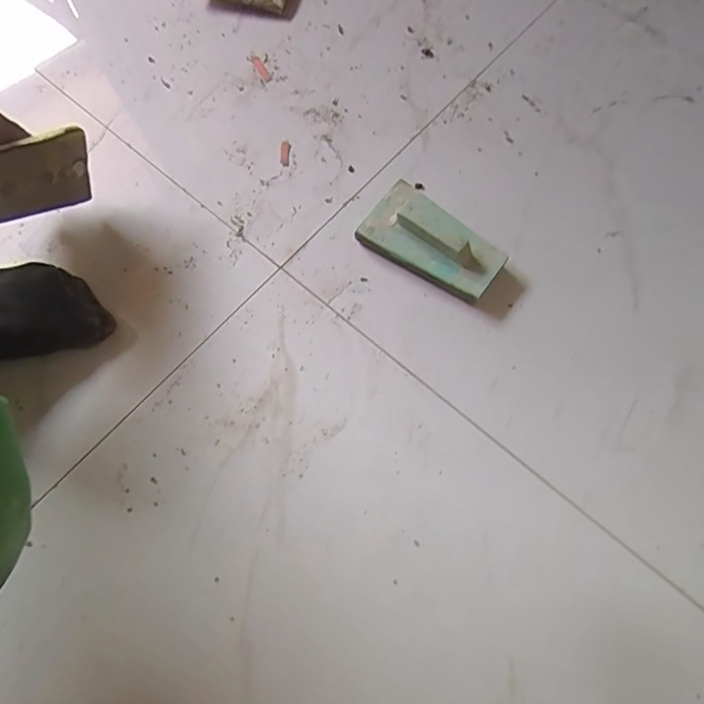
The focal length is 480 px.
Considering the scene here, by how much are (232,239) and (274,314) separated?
10.6cm

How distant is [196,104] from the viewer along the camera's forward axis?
60.0cm

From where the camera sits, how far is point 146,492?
0.443m

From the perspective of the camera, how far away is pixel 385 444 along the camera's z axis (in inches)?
18.33

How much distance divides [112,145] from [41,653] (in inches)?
20.91

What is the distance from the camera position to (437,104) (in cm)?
60.8

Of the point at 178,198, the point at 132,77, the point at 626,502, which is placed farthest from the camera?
the point at 132,77

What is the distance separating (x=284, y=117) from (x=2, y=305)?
0.374 m

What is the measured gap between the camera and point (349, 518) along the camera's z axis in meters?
0.442

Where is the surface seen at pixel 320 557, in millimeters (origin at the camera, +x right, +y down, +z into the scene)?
(-28, 184, 433)

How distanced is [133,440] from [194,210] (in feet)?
0.873

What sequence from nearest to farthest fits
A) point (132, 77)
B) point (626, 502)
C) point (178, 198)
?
point (626, 502) < point (178, 198) < point (132, 77)

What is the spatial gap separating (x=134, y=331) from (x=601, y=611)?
1.694 ft

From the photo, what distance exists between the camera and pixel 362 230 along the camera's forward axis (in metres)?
0.528

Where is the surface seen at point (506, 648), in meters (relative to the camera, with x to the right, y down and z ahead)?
(0.132, 0.254, 0.415)

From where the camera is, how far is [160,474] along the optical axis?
44.9 cm

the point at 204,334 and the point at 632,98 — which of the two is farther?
the point at 632,98

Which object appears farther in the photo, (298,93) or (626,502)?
(298,93)

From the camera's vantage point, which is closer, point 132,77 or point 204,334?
point 204,334

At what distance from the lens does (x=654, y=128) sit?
0.656m

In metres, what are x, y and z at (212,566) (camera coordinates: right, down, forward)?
(-0.122, 0.189, 0.425)

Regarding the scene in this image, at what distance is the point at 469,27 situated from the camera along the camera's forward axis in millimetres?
650

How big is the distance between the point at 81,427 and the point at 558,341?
483 mm
